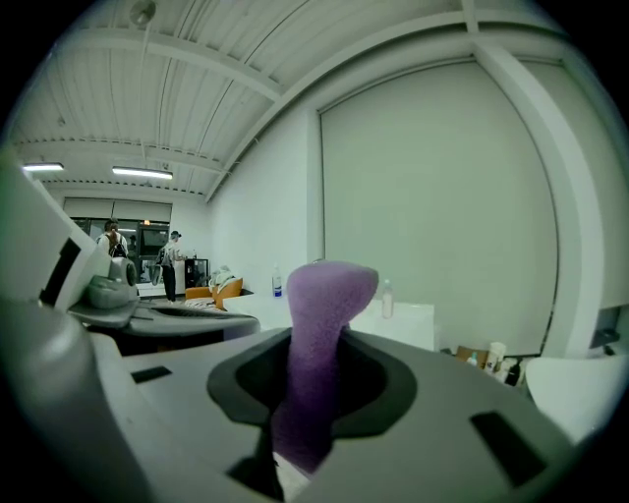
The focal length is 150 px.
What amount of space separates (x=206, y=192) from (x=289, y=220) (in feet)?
12.734

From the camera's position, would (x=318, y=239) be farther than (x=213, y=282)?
No

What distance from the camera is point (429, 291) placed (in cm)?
68.2

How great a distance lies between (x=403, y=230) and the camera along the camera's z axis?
0.786m

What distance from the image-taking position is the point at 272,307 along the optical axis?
2.477ft

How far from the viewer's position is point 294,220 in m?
1.123

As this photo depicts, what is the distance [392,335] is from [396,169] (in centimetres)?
91.7

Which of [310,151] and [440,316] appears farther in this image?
[310,151]

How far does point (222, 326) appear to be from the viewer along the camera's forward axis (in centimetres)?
8.4

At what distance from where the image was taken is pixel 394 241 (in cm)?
81.9

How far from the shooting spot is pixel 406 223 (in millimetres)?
774

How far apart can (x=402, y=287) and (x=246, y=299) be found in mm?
943

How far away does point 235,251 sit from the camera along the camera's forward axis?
1929mm

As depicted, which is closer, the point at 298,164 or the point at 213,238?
the point at 298,164

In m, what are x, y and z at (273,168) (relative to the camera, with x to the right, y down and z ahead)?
(-0.438, -0.866, 1.365)

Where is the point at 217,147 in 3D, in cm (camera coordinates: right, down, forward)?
(-164.5, -175.6, 189.2)

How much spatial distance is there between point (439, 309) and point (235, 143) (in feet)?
10.180

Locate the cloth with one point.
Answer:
(324, 306)
